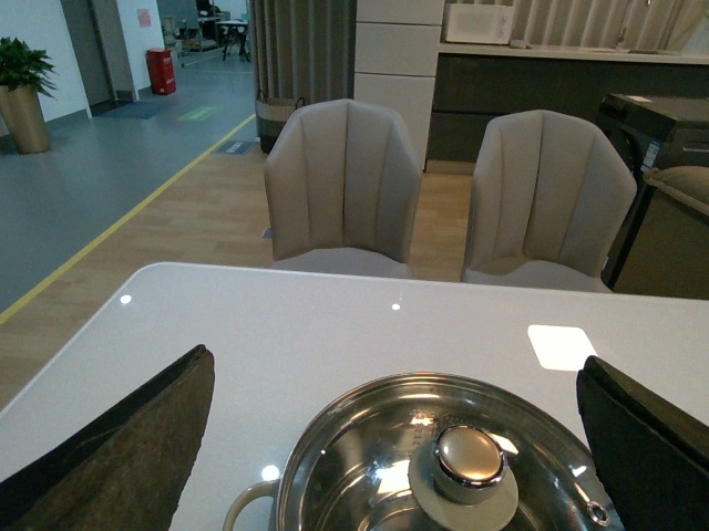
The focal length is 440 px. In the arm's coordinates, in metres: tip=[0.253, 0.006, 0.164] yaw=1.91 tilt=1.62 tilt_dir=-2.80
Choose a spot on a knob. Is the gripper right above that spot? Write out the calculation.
Knob: at (468, 458)
Spot straight below the gripper: below the picture
Offset right in the picture ≈ 0.064 m
Offset up in the picture ≈ 0.099 m
Picture right, in the arm's axes = (cos(yaw), sin(yaw)) = (cos(1.91), sin(1.91)) = (-0.333, 0.943)
Picture up, in the arm's axes = (-sin(yaw), cos(yaw)) = (-0.943, -0.333)
Move = offset right · picture right + offset up · picture up = 0.064 · (-0.333, 0.943) + 0.099 · (-0.943, -0.333) = (-0.115, 0.027) m
Target = tip + move = (0.253, 0.006) + (-0.115, 0.027) = (0.138, 0.033) m
Distance to move = √((-0.115)² + 0.027²) = 0.118 m
Lined up (within 0.02 m)? 0.118 ≥ 0.02, so no
